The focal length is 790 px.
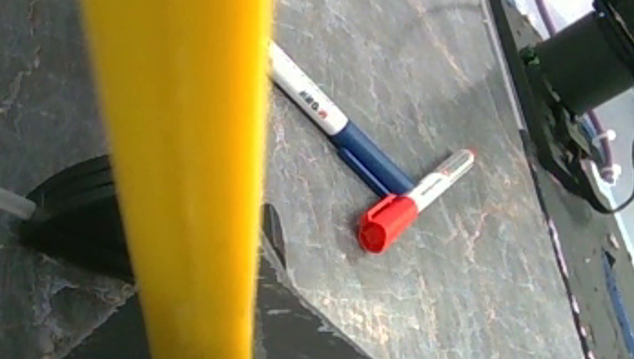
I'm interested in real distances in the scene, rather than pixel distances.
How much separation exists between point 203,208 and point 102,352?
43 millimetres

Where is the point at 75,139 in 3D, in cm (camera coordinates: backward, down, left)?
(-21.2, -1.1, 6.7)

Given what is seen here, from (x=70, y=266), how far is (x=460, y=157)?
10.13 inches

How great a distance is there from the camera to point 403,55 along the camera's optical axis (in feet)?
1.45

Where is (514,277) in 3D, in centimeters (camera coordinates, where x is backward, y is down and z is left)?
(-40.6, 4.8, -9.6)

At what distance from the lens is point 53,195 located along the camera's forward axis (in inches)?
7.04

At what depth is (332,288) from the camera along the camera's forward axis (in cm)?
27.4

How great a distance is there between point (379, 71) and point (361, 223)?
0.12 metres

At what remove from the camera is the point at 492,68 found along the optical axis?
1.869 feet

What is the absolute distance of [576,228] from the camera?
1.722 ft

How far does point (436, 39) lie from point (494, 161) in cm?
8.8

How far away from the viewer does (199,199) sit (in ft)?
0.16

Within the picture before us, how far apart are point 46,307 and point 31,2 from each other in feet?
0.31

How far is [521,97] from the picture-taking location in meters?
0.58

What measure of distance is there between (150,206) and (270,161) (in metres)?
0.23

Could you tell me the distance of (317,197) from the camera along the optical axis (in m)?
0.30

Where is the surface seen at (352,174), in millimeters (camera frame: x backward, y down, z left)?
(-327, -3, -13)

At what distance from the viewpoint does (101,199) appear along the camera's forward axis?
0.574 feet
